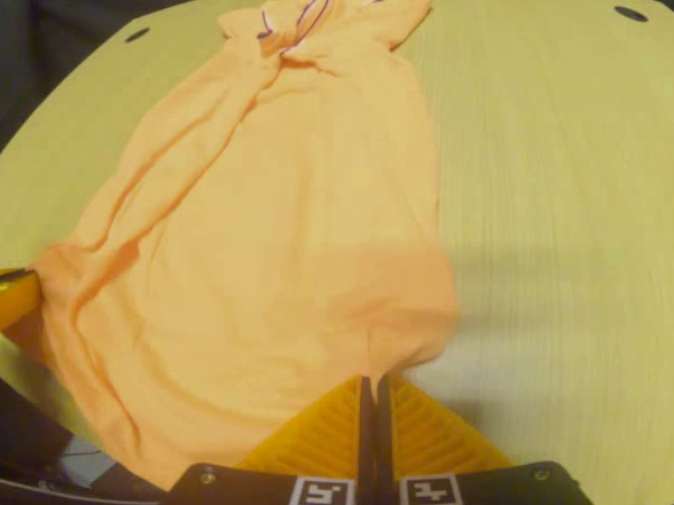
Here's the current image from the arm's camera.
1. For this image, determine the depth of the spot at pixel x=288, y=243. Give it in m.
0.203
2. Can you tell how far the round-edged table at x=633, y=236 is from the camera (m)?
0.164
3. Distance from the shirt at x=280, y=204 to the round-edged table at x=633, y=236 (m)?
0.215
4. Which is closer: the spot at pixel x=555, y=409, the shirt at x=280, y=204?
spot at pixel x=555, y=409
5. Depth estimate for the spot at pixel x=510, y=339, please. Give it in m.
0.158
